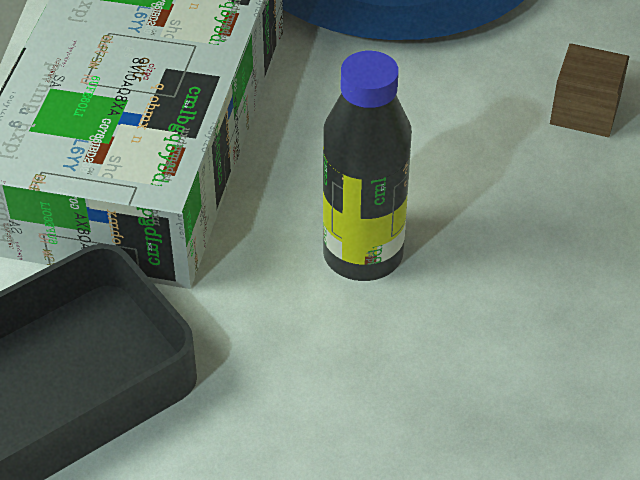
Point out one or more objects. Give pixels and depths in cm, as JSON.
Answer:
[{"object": "bottle", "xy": [366, 170], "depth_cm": 75.4}]

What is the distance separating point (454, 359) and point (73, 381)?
0.211 m

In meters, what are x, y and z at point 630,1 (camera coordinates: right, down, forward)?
(0.219, -0.168, 0.994)

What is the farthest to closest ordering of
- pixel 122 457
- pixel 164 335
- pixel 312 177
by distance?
pixel 312 177
pixel 164 335
pixel 122 457

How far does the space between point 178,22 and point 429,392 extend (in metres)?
0.284

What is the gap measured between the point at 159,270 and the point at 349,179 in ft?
0.423

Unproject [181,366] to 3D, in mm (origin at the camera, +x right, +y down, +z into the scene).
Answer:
(-73, 67, 747)

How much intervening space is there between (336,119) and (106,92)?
16.1 centimetres

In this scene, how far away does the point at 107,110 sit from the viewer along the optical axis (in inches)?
32.40

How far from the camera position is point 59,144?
804 mm

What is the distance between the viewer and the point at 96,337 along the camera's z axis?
791 millimetres

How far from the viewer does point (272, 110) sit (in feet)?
3.015

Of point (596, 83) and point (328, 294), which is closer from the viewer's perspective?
point (328, 294)

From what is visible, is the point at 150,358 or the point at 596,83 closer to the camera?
the point at 150,358

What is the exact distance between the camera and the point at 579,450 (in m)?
0.746

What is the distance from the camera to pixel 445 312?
80.7cm

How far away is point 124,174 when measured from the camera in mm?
788

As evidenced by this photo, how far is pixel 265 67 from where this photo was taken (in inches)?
36.58
